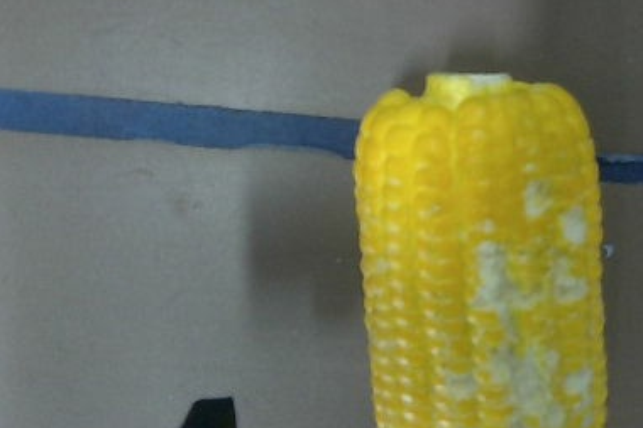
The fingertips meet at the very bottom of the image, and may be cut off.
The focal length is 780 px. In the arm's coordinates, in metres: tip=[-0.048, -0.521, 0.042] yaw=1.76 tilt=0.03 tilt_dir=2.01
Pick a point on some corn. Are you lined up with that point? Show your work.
Corn: at (478, 193)
Where the gripper would land: (469, 414)
Offset right in the picture ≈ 0.001 m
Offset up in the picture ≈ 0.048 m
Picture right, in the arm's axes = (cos(yaw), sin(yaw)) = (cos(1.76), sin(1.76)) = (-0.188, 0.982)
Picture up, in the arm's axes = (-sin(yaw), cos(yaw)) = (-0.982, -0.188)
Move = offset right · picture right + offset up · picture up = 0.001 · (-0.188, 0.982) + 0.048 · (-0.982, -0.188) = (-0.047, -0.008) m
New position = tip + move = (-0.048, -0.521) + (-0.047, -0.008) = (-0.095, -0.529) m
Distance to move = √((-0.047)² + (-0.008)²) = 0.048 m
Lined up (within 0.02 m)? 0.048 ≥ 0.02, so no
